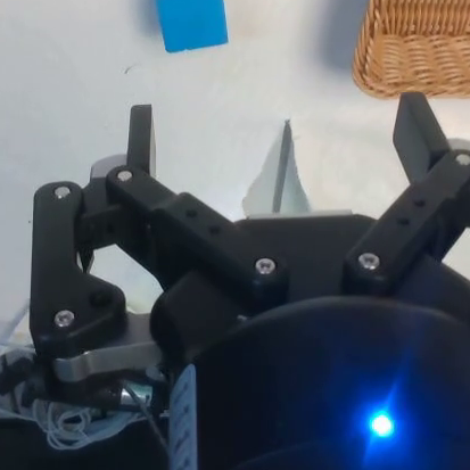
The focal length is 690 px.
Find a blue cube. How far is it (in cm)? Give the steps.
Pixel: (191, 3)
Edges: (157, 11), (223, 0)
Apparent size = √((223 - 157)² + (11 - 0)²) = 67 px
True size ≈ 5.0 cm
Distance = focal length · true size / apparent size = 690 · 5.0 / 67 = 51.5 cm
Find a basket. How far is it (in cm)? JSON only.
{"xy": [462, 8], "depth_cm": 56.7}
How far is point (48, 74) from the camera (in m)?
0.610
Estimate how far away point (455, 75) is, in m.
0.567
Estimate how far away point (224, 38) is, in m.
0.534
